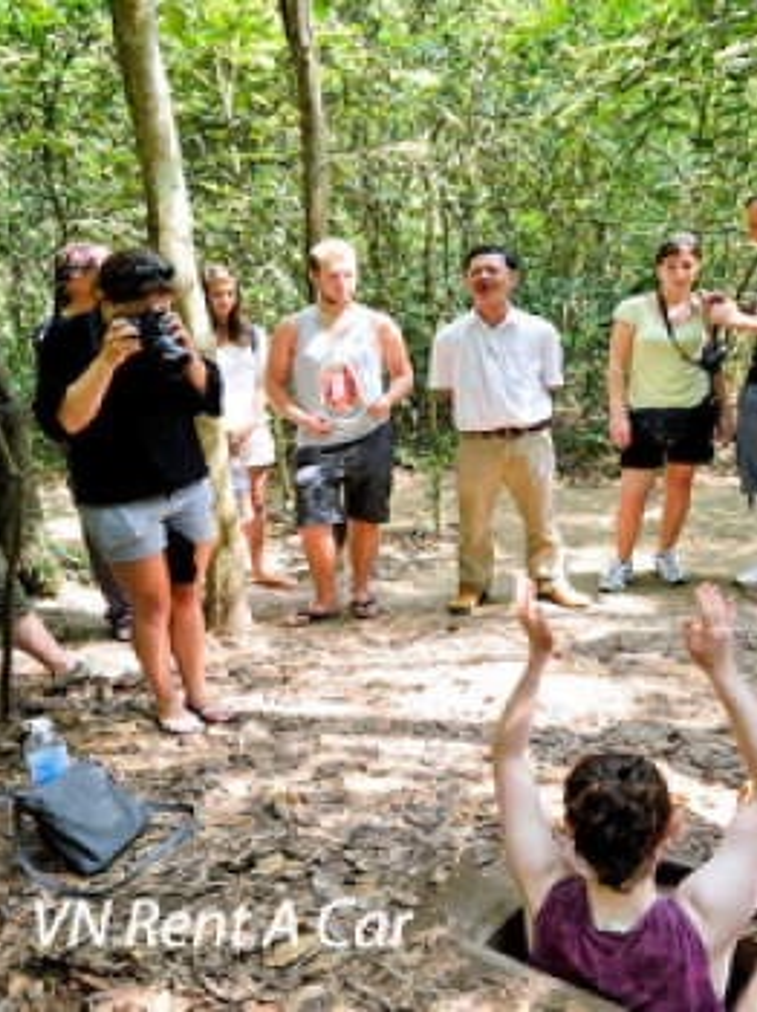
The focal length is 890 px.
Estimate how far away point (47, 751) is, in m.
2.90
